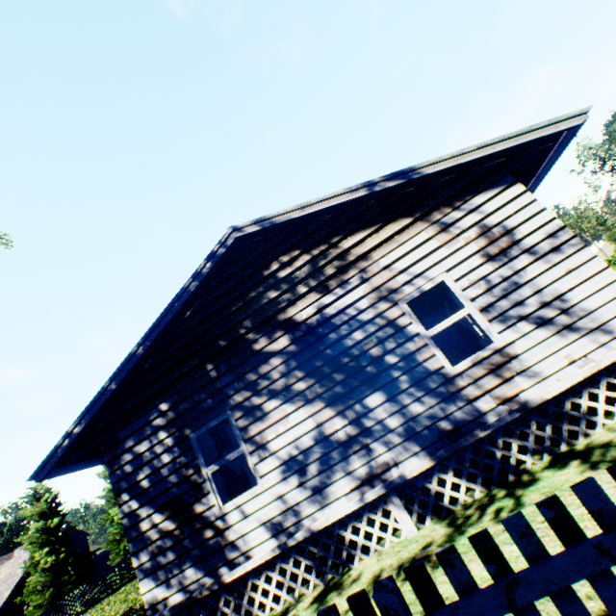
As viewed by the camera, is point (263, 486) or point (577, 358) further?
point (263, 486)

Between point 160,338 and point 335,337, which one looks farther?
point 160,338

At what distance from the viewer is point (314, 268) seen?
6.51 metres

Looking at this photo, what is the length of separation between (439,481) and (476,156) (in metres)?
6.46

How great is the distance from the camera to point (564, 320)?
510 centimetres

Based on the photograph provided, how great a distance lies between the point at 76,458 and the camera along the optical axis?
6965 millimetres

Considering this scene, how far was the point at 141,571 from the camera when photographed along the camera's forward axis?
5.98 m

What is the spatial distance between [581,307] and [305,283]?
15.8 feet

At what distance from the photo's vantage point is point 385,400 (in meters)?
5.54

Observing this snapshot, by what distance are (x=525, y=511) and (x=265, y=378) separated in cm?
445

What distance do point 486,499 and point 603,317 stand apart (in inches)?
136

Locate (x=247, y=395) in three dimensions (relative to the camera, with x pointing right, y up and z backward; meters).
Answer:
(-1.22, -1.77, -6.24)

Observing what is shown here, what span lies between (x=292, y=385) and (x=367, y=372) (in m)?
1.49

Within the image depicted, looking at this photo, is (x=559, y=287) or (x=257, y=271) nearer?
(x=559, y=287)

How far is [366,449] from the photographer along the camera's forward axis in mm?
5434

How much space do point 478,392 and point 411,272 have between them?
94.3 inches

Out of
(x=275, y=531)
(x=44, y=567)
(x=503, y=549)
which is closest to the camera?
(x=503, y=549)

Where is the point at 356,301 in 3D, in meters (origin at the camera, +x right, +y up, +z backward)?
(0.96, 0.12, -6.10)

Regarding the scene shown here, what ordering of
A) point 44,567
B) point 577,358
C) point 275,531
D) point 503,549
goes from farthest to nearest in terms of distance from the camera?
point 44,567
point 275,531
point 577,358
point 503,549

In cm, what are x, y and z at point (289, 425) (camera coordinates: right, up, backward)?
(-36, -225, -588)

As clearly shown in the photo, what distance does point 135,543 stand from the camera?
20.2 ft

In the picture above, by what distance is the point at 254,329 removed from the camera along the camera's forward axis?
21.5 ft

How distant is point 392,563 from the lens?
14.9ft
